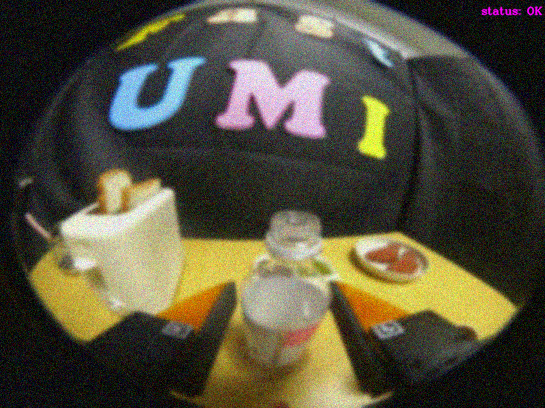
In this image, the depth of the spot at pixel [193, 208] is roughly 498 mm.
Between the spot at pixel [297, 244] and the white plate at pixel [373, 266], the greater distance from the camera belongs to the white plate at pixel [373, 266].
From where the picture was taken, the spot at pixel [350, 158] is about 604 mm away.
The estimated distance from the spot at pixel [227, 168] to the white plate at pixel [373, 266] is 455 mm.
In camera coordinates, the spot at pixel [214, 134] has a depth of 465 mm.
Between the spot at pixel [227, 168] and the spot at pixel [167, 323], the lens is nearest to the spot at pixel [167, 323].
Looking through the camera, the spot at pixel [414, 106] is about 663 mm away.
